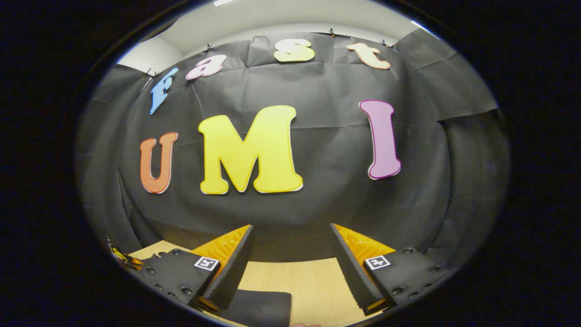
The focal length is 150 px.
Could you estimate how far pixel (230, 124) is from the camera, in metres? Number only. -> 0.466
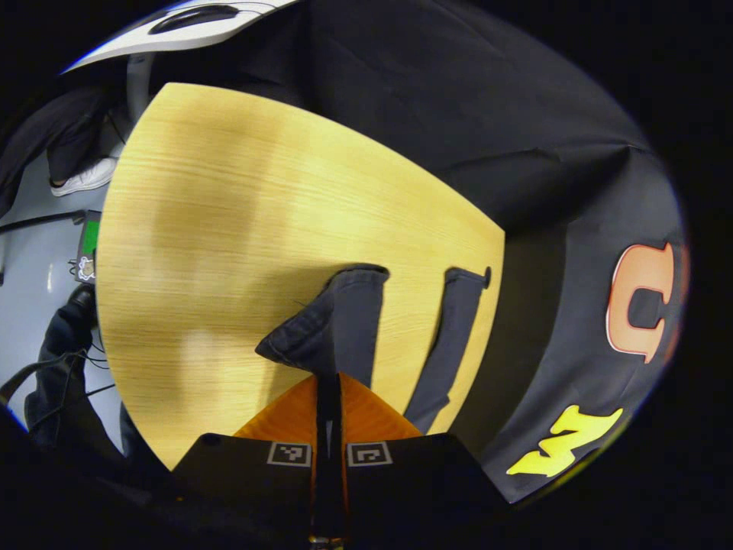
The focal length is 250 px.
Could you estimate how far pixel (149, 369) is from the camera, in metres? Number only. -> 0.121
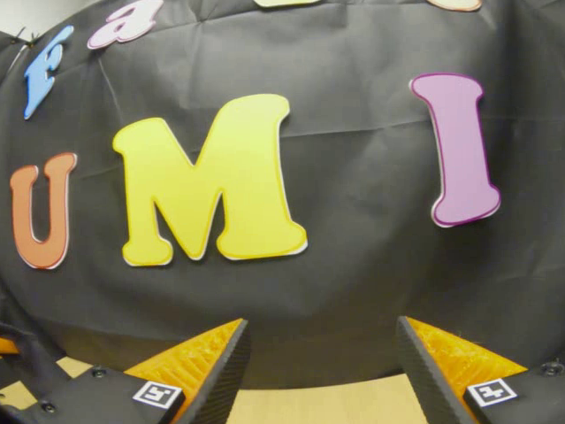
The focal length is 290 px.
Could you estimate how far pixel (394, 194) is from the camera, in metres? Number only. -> 0.455
